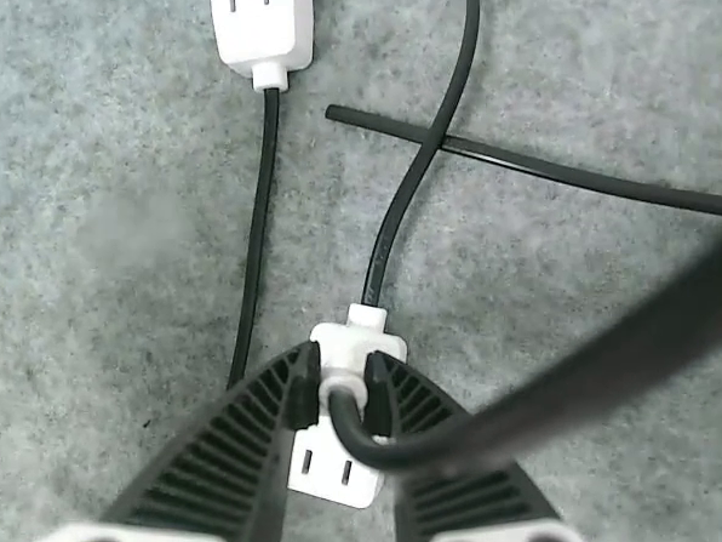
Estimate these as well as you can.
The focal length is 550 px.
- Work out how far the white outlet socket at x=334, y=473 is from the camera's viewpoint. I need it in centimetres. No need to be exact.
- Roughly 15 centimetres.
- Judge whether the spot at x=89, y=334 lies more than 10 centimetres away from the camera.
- yes
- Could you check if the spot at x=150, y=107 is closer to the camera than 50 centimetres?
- yes
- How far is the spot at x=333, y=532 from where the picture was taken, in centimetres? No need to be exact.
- Estimated at 18 centimetres.
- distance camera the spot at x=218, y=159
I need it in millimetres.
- 198 millimetres or so.
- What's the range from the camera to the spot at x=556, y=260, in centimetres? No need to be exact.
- Somewhere near 17 centimetres.
